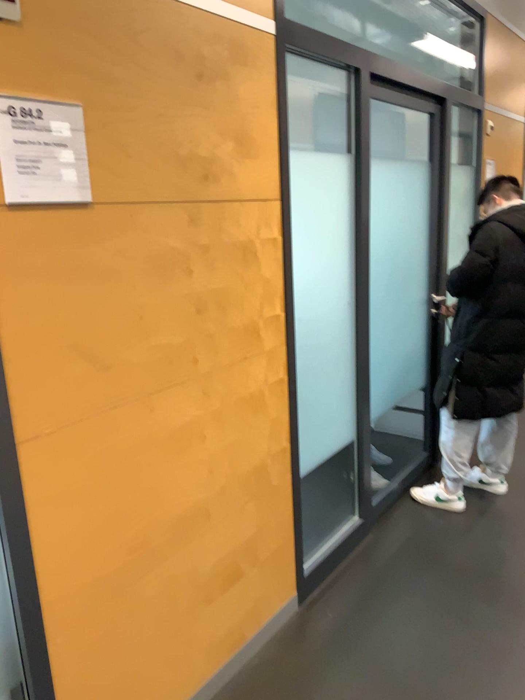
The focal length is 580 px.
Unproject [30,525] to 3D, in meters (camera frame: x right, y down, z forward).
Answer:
(-0.52, 0.41, 1.31)

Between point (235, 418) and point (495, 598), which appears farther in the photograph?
point (495, 598)

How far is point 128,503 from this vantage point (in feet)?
5.09

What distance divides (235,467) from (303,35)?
1.52 m

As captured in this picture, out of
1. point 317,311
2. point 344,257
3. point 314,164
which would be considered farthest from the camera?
point 344,257

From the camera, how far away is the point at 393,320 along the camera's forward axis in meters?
3.12

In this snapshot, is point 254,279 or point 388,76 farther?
point 388,76

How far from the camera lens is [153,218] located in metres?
1.52

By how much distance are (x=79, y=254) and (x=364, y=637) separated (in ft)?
5.52

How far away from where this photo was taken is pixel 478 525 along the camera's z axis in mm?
2818

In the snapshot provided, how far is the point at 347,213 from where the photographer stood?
244cm

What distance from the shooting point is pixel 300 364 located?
2.22m

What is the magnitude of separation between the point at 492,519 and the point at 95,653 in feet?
6.80

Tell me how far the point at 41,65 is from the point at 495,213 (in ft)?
7.20

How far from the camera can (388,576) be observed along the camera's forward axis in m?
2.44

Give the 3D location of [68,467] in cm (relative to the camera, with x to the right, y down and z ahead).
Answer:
(-46, 30, 138)

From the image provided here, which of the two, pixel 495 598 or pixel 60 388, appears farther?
pixel 495 598

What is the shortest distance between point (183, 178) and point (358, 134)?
1.07m

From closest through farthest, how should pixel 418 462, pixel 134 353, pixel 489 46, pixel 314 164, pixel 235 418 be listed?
pixel 134 353 → pixel 235 418 → pixel 314 164 → pixel 418 462 → pixel 489 46

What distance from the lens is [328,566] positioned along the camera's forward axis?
251 centimetres

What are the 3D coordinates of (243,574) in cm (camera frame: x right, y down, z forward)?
(-6, 81, 204)

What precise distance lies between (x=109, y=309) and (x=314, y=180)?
3.56 ft

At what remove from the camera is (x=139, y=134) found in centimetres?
146
